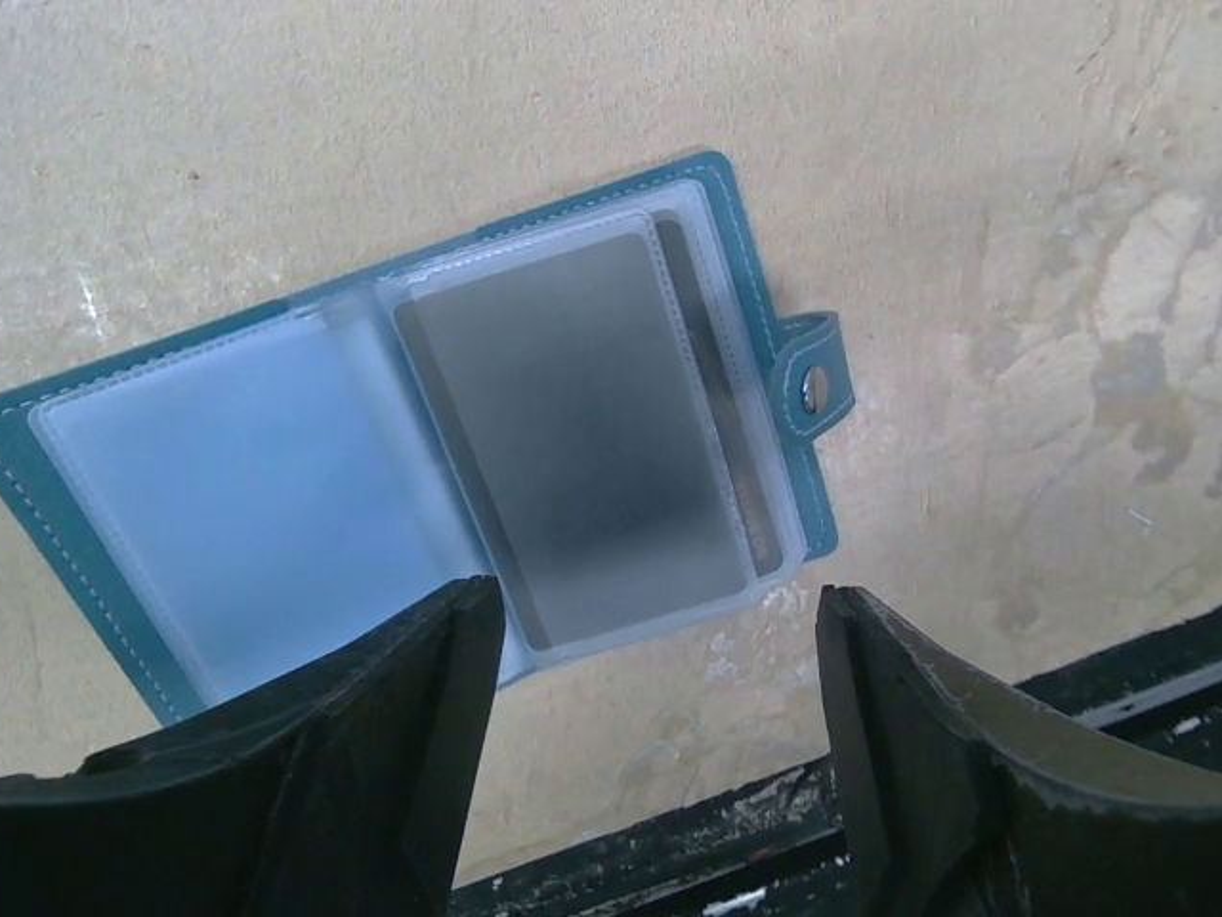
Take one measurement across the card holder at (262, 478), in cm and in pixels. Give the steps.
Real size ≈ 16.0 cm
Edge pixels: (74, 601), (840, 340)
Apparent size = sqrt((840 - 74)^2 + (601 - 340)^2) = 809 px
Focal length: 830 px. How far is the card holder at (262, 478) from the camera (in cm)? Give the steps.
Distance = focal length * real size / apparent size = 830 * 16.0 / 809 = 16.4 cm
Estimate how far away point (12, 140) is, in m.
0.154
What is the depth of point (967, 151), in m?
0.203
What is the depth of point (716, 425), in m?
0.184
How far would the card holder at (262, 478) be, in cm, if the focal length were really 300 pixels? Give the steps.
Distance = focal length * real size / apparent size = 300 * 16.0 / 809 = 5.9 cm
